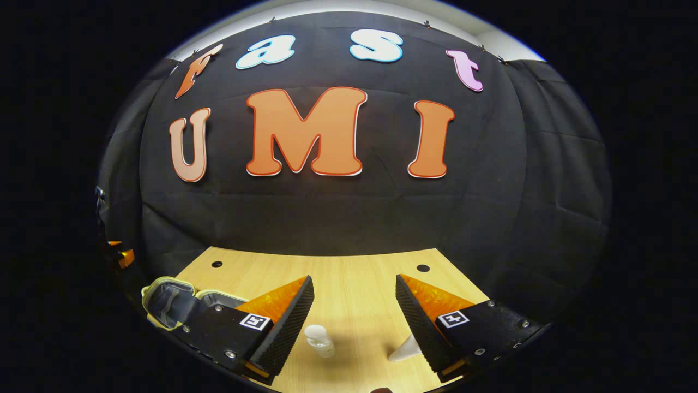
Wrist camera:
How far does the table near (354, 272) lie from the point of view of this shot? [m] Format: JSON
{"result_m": 0.564}
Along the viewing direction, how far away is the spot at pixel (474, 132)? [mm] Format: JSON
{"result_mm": 487}
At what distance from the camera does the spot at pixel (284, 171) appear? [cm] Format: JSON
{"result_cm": 47.9}
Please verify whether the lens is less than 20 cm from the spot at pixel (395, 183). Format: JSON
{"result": false}
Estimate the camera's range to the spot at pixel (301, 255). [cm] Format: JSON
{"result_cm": 64.5}
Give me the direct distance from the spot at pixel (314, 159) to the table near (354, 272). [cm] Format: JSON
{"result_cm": 43.9}
